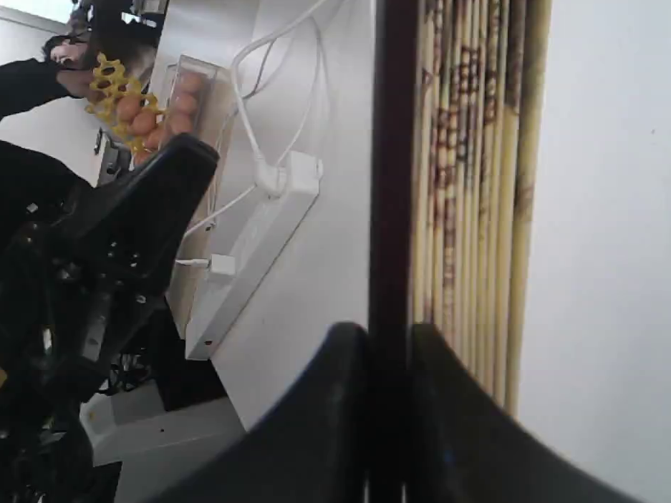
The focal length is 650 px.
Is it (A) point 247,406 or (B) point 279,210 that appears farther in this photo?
(A) point 247,406

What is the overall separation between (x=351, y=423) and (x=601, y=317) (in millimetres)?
262

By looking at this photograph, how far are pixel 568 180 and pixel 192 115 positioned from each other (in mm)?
1096

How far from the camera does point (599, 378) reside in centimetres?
31.1

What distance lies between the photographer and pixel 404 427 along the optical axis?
3.24 inches

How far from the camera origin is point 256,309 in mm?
809

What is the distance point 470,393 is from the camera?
0.09 m

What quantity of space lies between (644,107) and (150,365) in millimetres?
1275

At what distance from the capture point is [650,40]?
0.31 metres

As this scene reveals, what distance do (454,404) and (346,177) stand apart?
549 millimetres

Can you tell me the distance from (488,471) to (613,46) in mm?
318

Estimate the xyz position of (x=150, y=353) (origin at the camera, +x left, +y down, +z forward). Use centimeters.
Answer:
(37.8, 20.8, 138.7)

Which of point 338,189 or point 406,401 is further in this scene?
point 338,189

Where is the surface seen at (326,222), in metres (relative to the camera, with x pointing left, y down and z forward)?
(0.009, -0.030, 0.654)

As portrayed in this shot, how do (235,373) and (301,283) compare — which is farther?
(235,373)

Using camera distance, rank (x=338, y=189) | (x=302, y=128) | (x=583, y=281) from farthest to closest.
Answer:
(x=302, y=128)
(x=338, y=189)
(x=583, y=281)

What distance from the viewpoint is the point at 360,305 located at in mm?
555

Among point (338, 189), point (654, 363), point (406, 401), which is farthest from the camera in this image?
point (338, 189)

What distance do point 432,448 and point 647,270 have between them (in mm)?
253

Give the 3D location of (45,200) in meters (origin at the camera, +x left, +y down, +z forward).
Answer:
(0.757, -0.136, 1.773)

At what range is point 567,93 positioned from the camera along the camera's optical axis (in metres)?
0.36

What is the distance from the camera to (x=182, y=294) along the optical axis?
1219 mm

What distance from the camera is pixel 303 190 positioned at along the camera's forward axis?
26.64 inches
